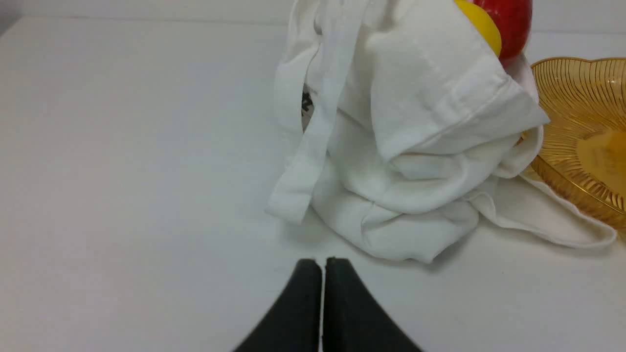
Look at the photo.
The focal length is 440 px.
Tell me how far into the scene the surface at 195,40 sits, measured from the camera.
roughly 49 cm
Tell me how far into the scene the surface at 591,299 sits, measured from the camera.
roughly 28 cm
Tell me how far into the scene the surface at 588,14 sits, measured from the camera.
roughly 54 cm
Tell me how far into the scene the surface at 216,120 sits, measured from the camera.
roughly 38 cm
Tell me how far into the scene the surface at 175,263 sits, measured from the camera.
roughly 27 cm
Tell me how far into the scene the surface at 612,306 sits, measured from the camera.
roughly 27 cm
